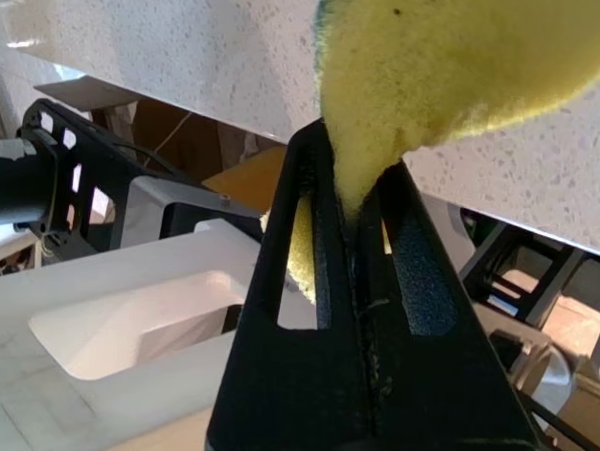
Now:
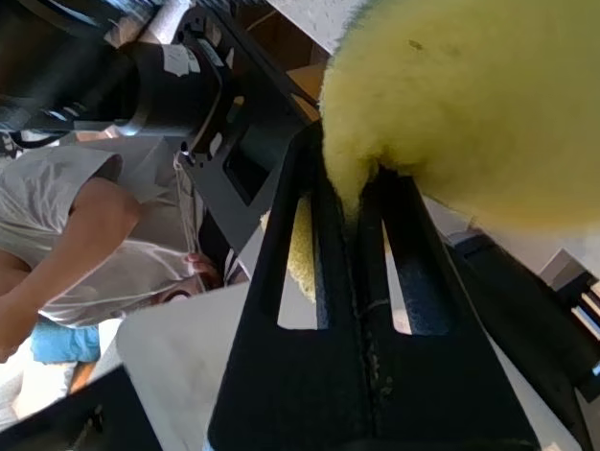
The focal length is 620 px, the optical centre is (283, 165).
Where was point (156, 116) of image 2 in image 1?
[0, 202]
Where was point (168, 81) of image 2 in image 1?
[4, 167]
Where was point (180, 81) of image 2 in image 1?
[17, 164]
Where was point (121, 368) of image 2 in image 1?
out of view
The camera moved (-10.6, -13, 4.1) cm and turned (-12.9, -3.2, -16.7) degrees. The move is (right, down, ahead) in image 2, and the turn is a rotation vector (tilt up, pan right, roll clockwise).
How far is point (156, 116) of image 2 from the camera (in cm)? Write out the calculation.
In image 1: (0, 202)
Lens distortion: small
Corrected for the turn = (0, 202) rotated by (12.9, 3.2, 16.7) degrees = (55, -15)
Parallax in y = -15 − 116 = -131 px
Pixels from centre = -15 − 165 = -180 px
Depth = (focal length × move down − pixels from centre × move ahead) ÷ parallax = (620 × (-13) − (-180) × 4.1) ÷ (-131) = (-8060 − (-738)) ÷ (-131) = -7322 ÷ (-131) = 55.9 cm
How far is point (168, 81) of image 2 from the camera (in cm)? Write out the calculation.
In image 1: (4, 167)
Lens distortion: small
Corrected for the turn = (4, 167) rotated by (12.9, 3.2, 16.7) degrees = (66, -49)
Parallax in y = -49 − 81 = -130 px
Pixels from centre = -49 − 165 = -214 px
Depth = (focal length × move down − pixels from centre × move ahead) ÷ parallax = (620 × (-13) − (-214) × 4.1) ÷ (-130) = (-8060 − (-877.4)) ÷ (-130) = -7182.6 ÷ (-130) = 55.3 cm
